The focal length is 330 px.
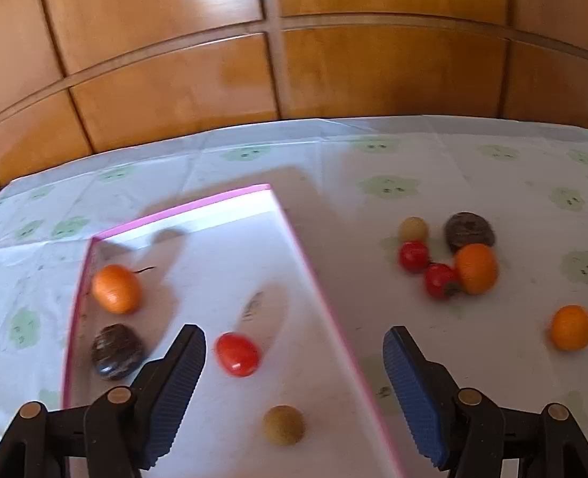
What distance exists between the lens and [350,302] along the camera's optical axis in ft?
0.785

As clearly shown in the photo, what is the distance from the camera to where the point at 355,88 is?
46.8 centimetres

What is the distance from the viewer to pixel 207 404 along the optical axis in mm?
185

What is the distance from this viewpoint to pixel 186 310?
241 millimetres

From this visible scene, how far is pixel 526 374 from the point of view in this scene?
17.2cm

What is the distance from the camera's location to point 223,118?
509mm

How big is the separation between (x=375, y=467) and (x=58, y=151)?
2.402 feet

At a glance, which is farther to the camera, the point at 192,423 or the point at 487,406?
the point at 192,423

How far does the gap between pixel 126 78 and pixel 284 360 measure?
1.659 ft

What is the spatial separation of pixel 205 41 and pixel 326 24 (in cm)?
18.4

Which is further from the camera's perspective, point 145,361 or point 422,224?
point 422,224

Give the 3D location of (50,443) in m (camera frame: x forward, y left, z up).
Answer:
(0.053, 0.061, -0.051)

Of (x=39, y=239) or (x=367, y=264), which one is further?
(x=39, y=239)

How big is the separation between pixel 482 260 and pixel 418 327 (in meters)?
0.071

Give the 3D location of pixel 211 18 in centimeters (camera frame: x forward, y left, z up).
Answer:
(39.2, 12.1, 32.4)

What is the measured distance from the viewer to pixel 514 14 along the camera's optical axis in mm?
341

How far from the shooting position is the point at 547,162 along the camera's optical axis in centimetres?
35.6
